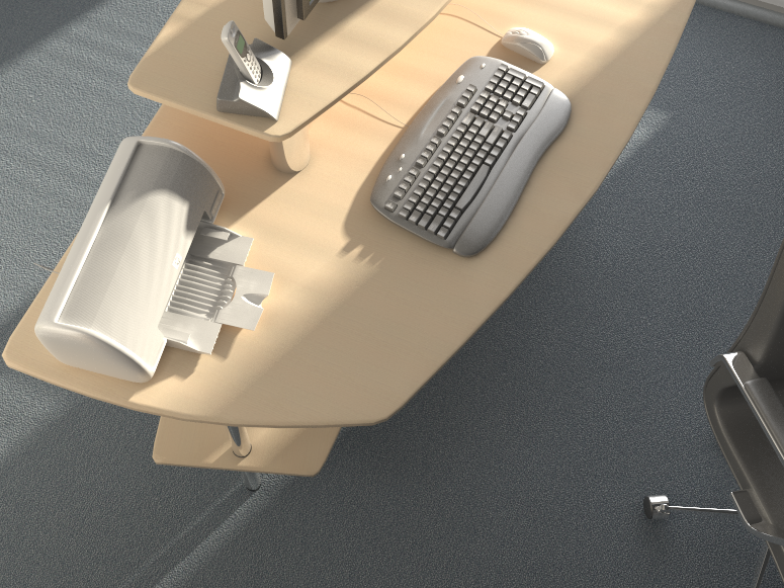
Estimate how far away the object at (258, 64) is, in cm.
165.4
